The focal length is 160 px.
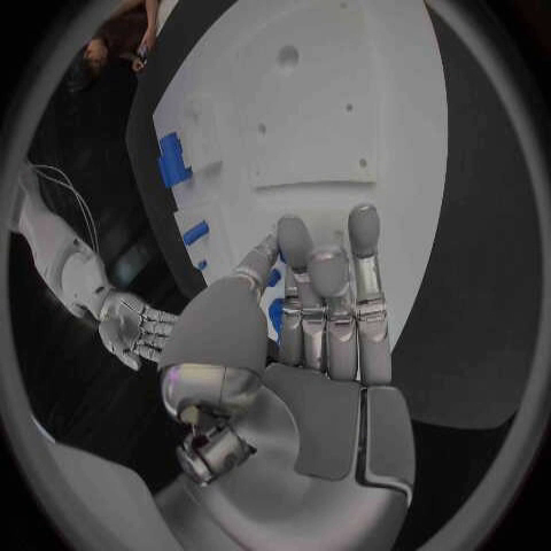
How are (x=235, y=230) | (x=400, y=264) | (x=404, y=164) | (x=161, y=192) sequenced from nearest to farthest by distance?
(x=404, y=164) < (x=400, y=264) < (x=235, y=230) < (x=161, y=192)

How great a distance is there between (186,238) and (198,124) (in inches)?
4.47

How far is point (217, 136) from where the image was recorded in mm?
134

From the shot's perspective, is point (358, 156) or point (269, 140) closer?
point (358, 156)

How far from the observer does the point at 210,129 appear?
127mm

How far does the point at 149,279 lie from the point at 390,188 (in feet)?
4.48

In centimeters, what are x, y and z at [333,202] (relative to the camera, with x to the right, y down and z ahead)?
(4.3, -4.7, 11.2)

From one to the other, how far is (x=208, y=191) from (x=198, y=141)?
0.06m

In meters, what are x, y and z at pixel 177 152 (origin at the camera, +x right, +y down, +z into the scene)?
(-0.133, -0.131, 0.154)

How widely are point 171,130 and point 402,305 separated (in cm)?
34.4

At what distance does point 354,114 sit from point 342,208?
55 mm

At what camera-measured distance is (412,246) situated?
0.09 m

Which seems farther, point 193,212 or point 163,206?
point 163,206

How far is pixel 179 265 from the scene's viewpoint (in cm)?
44.5

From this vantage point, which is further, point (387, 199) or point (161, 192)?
point (161, 192)

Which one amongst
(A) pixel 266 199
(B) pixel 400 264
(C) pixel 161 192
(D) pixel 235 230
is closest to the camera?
(B) pixel 400 264

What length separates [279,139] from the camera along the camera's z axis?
0.339ft

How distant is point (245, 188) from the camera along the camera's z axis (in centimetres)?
15.2

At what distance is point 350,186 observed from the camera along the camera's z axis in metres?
0.10

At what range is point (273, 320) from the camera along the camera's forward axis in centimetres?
21.7

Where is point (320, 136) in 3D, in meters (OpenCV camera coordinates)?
(0.029, -0.077, 0.088)

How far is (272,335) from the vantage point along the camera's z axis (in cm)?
28.6
